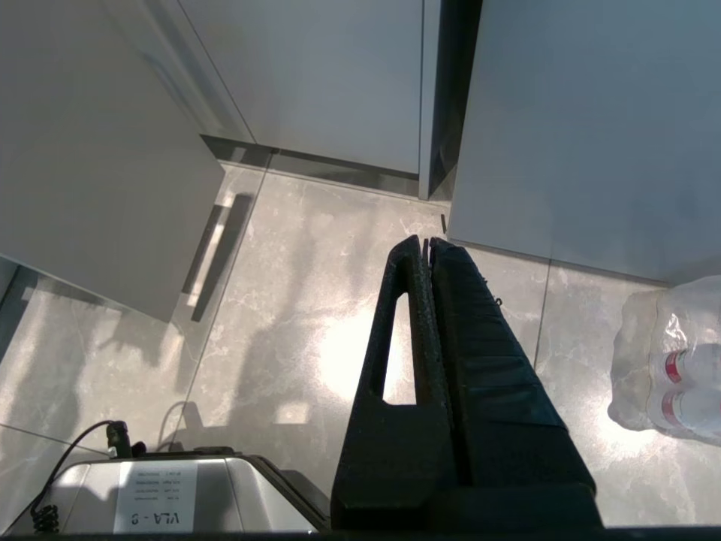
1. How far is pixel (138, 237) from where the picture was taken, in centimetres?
73.4 cm.
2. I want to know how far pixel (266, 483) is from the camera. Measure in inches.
22.9 in.
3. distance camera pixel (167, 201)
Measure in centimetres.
77.8 cm.
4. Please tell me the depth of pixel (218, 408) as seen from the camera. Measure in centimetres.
86.1 cm.
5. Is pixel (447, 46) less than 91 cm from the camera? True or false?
True.
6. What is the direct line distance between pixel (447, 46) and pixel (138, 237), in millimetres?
509 mm.
